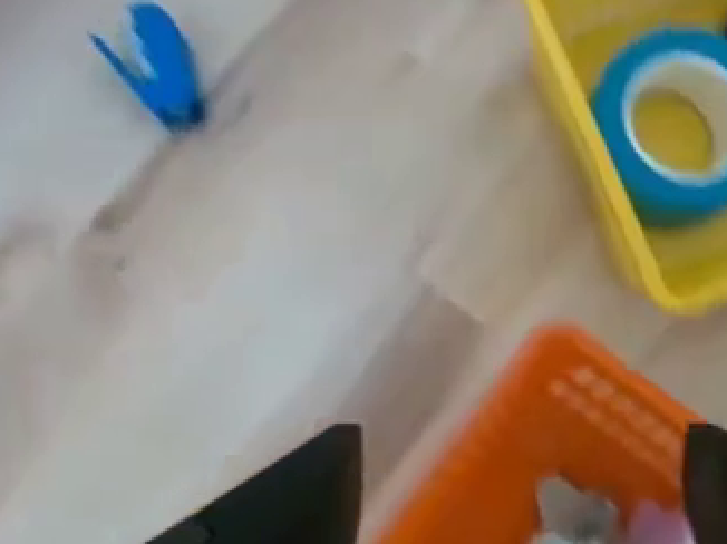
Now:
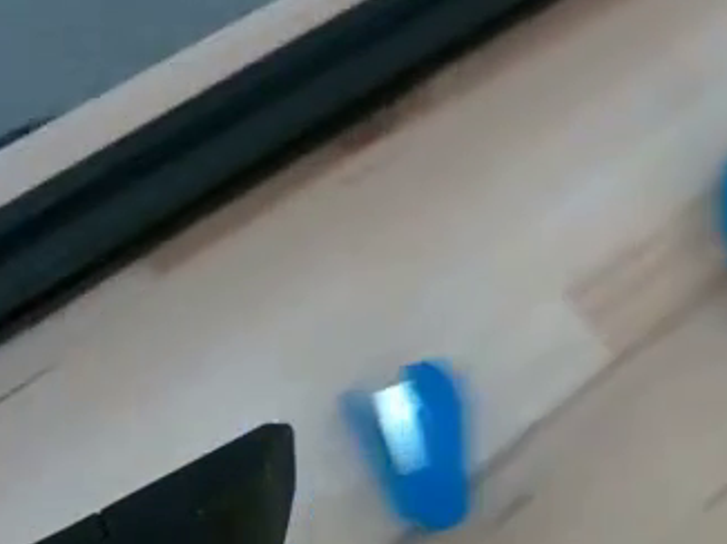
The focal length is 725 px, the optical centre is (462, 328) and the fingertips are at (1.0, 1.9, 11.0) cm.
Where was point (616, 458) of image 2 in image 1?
[315, 57]
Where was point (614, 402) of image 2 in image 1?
[307, 17]
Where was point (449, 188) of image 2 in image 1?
out of view
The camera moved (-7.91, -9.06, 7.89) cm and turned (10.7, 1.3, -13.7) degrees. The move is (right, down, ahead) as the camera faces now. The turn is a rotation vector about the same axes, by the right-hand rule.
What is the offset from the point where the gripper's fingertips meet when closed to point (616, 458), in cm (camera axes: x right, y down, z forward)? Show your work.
Match in image 1: (315, 57)
Lens distortion: small
Without the rotation = (315, 57) rotated by (-10.7, -1.3, 13.7) degrees = (356, 174)
Shift in y = 174 - 458 = -284 px
Pixels from centre = 174 - 328 = -154 px
Depth = (focal length * move down - pixels from centre * move ahead) / shift = (725 * (-9.06) - (-154) * 7.89) / (-284) = (-6568.5 - (-1215.06)) / (-284) = -5353.44 / (-284) = 18.9 cm
Right of the camera = (x - centre x) * depth / focal length = (616 - 462) * 18.9 / 725 = 4.0 cm
Down from the camera = (y - centre y) * depth / focal length = (458 - 328) * 18.9 / 725 = 3.4 cm
Offset = (right, down, depth) - fingertips = (4.0, 3.4, 18.9) - (1.0, 1.9, 11.0) = (3.0, 1.5, 7.9) cm
Is that point where the fingertips would close? no
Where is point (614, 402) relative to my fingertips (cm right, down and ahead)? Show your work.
Match in image 1: (307, 17)
Lens distortion: small
Without the rotation = (307, 17) rotated by (-10.7, -1.3, 13.7) degrees = (358, 138)
Shift in y = 138 - 402 = -264 px
Pixels from centre = 138 - 328 = -190 px
Depth = (focal length * move down - pixels from centre * move ahead) / shift = (725 * (-9.06) - (-190) * 7.89) / (-264) = (-6568.5 - (-1499.1)) / (-264) = -5069.4 / (-264) = 19.2 cm
Right of the camera = (x - centre x) * depth / focal length = (614 - 462) * 19.2 / 725 = 4.0 cm
Down from the camera = (y - centre y) * depth / focal length = (402 - 328) * 19.2 / 725 = 2.0 cm
Offset = (right, down, depth) - fingertips = (4.0, 2.0, 19.2) - (1.0, 1.9, 11.0) = (3.0, 0.1, 8.2) cm
Is that point where the fingertips would close? no
